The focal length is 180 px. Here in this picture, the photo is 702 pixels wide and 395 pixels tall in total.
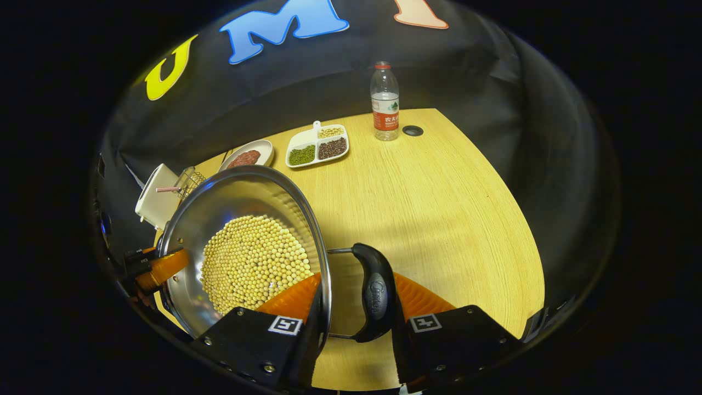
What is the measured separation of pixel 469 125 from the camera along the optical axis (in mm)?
488

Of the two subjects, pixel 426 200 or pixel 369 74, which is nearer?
pixel 426 200

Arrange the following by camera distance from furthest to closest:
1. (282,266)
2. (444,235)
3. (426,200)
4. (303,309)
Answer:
(426,200), (444,235), (282,266), (303,309)

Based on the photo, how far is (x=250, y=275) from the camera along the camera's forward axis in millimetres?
168

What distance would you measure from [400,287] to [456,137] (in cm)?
44.3

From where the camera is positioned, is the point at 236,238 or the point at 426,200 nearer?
the point at 236,238

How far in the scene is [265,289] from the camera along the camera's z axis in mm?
157

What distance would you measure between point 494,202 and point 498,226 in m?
0.059

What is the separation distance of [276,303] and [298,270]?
0.087 meters

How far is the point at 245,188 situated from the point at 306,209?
0.114 meters

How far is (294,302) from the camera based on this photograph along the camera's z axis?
8.7 centimetres

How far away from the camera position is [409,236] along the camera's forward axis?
25.7cm

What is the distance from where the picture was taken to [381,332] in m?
0.083

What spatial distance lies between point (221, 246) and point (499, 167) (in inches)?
36.86

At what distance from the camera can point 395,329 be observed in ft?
0.220

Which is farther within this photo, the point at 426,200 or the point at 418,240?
the point at 426,200

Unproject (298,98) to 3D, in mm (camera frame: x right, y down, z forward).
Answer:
(-159, -345, 418)

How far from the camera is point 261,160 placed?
1.470 feet

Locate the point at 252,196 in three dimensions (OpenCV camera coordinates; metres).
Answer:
(-0.125, -0.007, 0.194)

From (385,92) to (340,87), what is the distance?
0.619ft

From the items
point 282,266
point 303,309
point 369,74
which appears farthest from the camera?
point 369,74

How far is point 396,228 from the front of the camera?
0.270 meters

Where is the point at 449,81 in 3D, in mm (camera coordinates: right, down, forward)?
(304, -424, 356)
